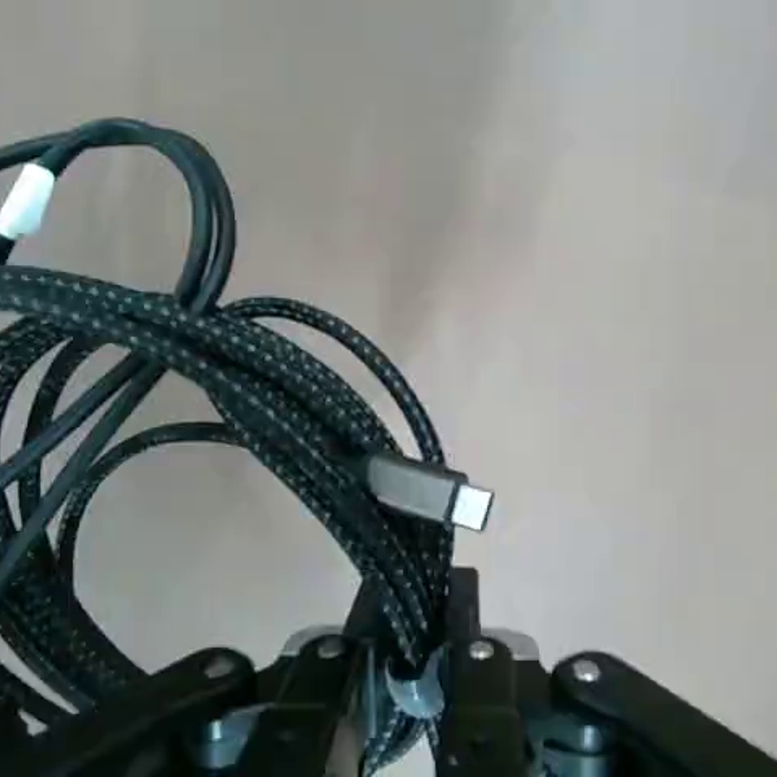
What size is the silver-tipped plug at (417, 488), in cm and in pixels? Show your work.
Actual size: about 2.5 cm
Edges: (366, 474), (489, 509)
Size in pixels = sqrt((489 - 366)^2 + (509 - 474)^2) = 128 px
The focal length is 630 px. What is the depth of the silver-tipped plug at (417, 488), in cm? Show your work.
Distance = focal length * actual size / size in pixels = 630 * 2.5 / 128 = 12.3 cm
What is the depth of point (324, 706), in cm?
9.0
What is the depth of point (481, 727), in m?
0.081
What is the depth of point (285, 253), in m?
0.296
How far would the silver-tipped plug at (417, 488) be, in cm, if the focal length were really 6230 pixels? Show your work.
Distance = focal length * actual size / size in pixels = 6230 * 2.5 / 128 = 121.7 cm
